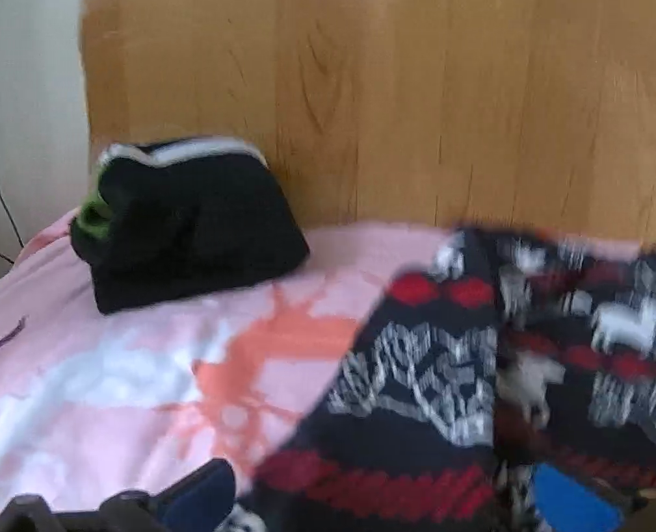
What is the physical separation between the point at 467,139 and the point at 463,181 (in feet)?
0.152

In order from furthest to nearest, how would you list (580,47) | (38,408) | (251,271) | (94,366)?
(580,47) → (251,271) → (94,366) → (38,408)

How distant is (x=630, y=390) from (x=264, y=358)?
0.218 m

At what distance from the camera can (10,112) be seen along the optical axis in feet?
1.730

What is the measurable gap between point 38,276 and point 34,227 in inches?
8.67

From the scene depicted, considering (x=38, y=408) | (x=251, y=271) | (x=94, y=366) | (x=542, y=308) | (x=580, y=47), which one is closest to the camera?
(x=38, y=408)

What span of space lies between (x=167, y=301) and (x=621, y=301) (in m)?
0.338

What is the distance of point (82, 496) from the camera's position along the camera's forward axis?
18.1 centimetres

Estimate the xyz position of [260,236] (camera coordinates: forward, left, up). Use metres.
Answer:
(0.371, 0.052, 0.023)

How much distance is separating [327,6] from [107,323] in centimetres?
35.3

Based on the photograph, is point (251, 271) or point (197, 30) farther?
point (197, 30)

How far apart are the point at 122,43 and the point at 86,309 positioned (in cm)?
30.4

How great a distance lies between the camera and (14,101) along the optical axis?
1.728 feet

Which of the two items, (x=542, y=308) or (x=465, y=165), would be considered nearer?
(x=542, y=308)

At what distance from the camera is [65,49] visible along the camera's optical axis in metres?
0.512

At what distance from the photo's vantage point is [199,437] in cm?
22.0

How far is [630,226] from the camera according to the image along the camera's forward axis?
0.488m

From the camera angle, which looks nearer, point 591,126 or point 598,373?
point 598,373

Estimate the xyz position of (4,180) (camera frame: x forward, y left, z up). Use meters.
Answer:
(0.553, 0.445, 0.136)

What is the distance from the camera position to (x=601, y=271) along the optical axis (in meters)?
0.358

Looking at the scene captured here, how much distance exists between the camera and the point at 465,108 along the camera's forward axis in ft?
1.546

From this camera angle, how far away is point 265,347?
0.956 feet

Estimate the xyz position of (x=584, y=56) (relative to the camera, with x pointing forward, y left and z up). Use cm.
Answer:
(42.7, -25.6, 23.5)
